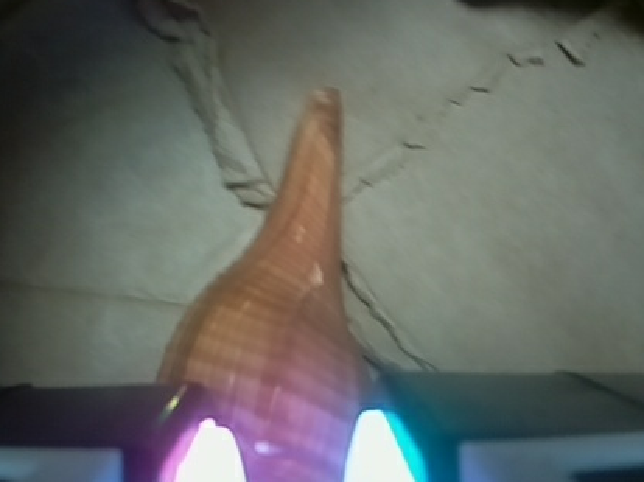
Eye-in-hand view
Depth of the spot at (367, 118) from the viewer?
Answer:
about 14.1 centimetres
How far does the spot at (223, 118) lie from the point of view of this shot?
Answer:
about 13.7 centimetres
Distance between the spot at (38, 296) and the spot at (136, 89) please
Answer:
about 6.2 centimetres
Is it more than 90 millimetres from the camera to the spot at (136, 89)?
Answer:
yes
